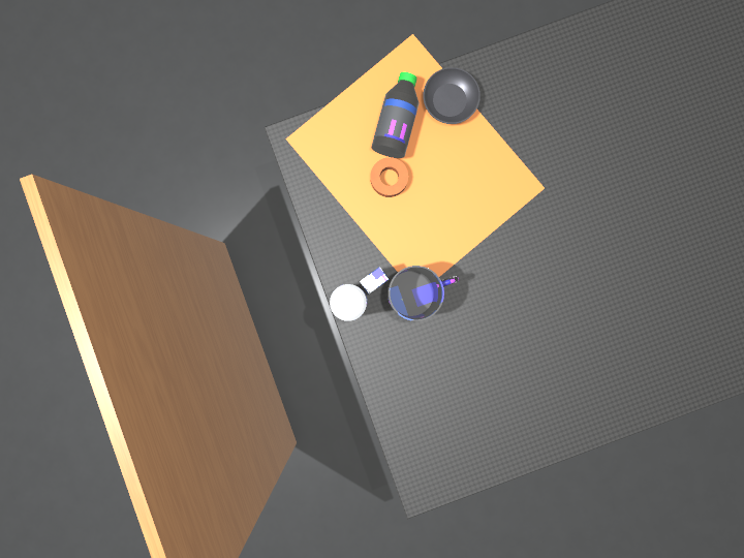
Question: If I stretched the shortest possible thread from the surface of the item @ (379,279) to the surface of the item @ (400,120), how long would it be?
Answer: Around 0.191 m.

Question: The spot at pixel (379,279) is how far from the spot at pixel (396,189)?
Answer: Around 0.170 m.

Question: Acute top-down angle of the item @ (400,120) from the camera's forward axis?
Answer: Around 15°.

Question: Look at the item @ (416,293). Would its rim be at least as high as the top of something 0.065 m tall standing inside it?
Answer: Yes.

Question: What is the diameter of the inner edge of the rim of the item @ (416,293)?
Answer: Around 0.078 m.

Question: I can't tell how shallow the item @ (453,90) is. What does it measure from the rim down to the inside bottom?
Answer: Around 0.020 m.

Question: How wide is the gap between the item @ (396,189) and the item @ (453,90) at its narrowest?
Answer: Around 0.091 m.

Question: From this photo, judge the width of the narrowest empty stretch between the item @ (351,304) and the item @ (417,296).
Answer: Around 0.033 m.

